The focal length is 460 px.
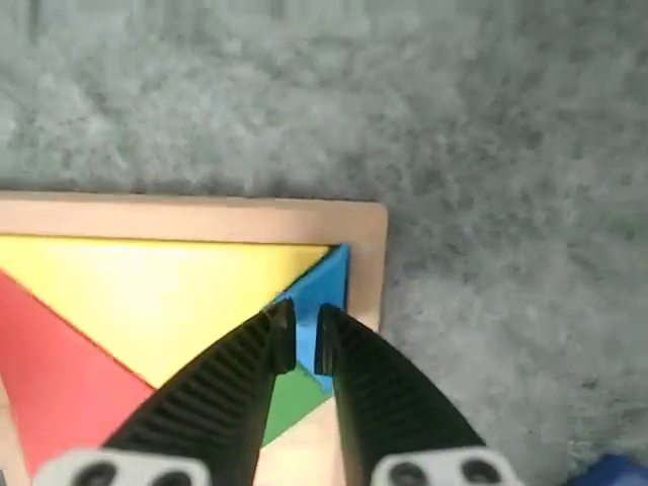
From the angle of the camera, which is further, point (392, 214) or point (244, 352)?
point (392, 214)

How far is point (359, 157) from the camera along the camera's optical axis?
4.82 inches

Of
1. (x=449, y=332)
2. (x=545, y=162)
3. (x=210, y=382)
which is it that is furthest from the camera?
(x=449, y=332)

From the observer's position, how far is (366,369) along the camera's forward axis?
10.1 cm

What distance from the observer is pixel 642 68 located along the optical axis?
0.111m

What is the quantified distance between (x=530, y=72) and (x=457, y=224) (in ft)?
0.137

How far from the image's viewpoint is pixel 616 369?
0.144 metres

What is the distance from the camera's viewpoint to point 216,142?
12.3cm

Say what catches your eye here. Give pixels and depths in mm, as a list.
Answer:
- blue triangle [326, 285]: 125 mm

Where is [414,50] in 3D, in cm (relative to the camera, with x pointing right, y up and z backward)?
(2.3, 4.5, -11.2)

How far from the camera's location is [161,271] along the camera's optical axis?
127mm

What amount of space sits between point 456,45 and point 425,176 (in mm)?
33

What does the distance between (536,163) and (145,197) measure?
0.340ft

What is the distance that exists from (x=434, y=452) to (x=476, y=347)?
0.072 meters

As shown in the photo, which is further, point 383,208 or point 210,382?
point 383,208

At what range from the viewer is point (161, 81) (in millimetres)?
118

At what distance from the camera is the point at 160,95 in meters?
0.119

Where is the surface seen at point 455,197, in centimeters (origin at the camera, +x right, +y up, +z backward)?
(3.7, 1.1, -12.5)
